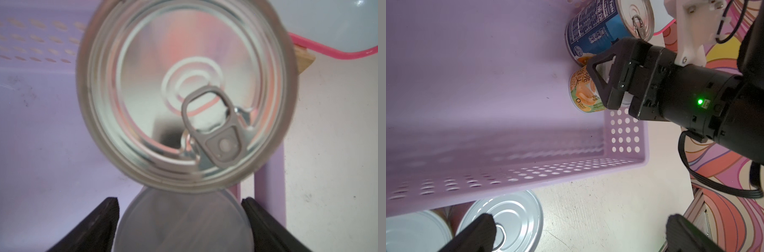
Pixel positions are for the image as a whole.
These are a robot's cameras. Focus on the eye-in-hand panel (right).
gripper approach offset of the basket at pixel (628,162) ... 14.5 centimeters.
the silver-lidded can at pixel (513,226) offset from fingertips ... Left: 6.0 centimeters, down: 6.5 centimeters, forward: 4.5 centimeters.
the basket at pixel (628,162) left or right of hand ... Right.
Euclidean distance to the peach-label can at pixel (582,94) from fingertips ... 20.1 centimeters.
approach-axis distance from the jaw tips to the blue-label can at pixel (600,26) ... 21.4 centimeters.
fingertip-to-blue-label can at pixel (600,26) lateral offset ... Right: 2.8 centimeters.
